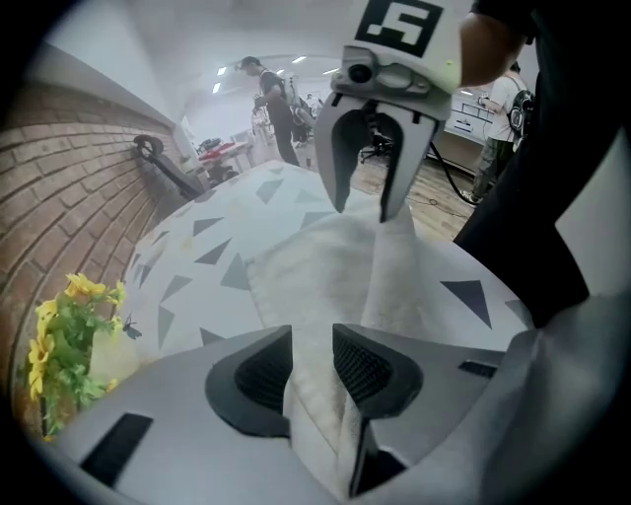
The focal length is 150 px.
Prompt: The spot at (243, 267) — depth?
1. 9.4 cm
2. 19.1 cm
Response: 2. 19.1 cm

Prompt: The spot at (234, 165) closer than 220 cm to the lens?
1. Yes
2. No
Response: 1. Yes

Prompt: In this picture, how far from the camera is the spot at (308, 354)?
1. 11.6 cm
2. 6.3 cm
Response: 1. 11.6 cm

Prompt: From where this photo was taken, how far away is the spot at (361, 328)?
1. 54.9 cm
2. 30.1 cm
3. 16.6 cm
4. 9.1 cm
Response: 4. 9.1 cm

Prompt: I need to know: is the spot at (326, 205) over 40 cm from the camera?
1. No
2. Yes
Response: 1. No

